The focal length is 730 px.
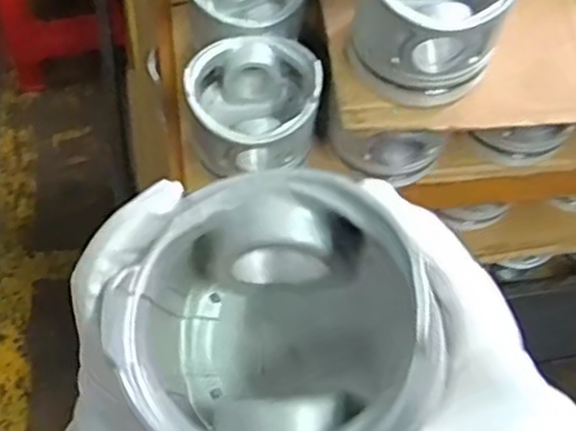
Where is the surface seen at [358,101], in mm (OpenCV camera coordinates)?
(50, -83, 558)

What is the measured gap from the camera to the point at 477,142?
651mm

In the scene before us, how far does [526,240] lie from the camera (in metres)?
0.735

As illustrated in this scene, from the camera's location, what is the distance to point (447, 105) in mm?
552

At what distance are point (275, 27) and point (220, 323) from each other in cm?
39.4

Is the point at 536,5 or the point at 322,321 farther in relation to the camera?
the point at 536,5

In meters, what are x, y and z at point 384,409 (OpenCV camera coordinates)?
(0.028, 0.058, 0.217)

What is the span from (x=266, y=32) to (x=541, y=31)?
0.211 meters

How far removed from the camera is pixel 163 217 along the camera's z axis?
24.0cm

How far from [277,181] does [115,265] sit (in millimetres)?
62

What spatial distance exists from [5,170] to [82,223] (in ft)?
0.705

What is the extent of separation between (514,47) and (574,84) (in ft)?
0.169

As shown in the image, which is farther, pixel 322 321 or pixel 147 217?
pixel 322 321

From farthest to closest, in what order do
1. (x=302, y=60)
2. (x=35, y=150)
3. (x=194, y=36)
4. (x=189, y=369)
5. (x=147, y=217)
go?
(x=35, y=150) → (x=194, y=36) → (x=302, y=60) → (x=189, y=369) → (x=147, y=217)

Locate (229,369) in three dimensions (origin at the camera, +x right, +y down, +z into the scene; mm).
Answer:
(-23, 61, 282)

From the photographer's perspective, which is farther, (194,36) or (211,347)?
(194,36)

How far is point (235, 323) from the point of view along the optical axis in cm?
28.9

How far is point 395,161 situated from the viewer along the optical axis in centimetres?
60.7

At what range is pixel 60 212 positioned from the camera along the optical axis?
5.607 feet

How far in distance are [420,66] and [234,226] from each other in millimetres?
307

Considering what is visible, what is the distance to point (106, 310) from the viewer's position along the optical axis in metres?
0.240

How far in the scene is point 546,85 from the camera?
0.572 meters

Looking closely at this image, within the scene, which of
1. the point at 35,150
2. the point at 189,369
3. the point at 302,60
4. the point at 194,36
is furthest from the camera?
the point at 35,150
